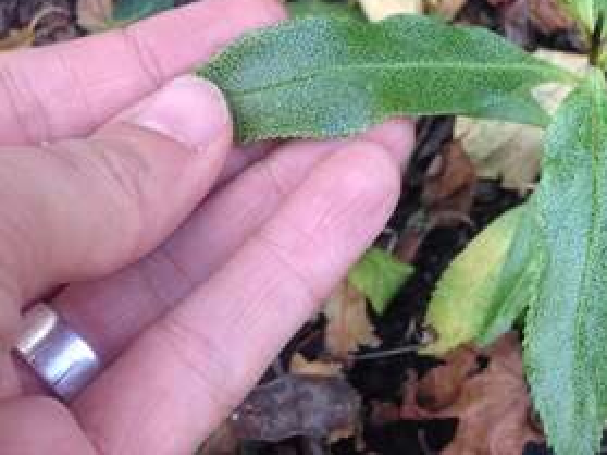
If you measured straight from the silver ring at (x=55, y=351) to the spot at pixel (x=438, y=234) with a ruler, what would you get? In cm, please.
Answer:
12.0 cm.
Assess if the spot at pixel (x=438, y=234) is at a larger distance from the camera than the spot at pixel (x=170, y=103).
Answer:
Yes.
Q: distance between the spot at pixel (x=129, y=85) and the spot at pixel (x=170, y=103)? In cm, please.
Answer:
4.3 cm.
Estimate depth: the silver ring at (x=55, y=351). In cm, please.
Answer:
38.0 cm.
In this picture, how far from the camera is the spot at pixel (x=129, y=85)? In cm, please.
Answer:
41.5 cm.
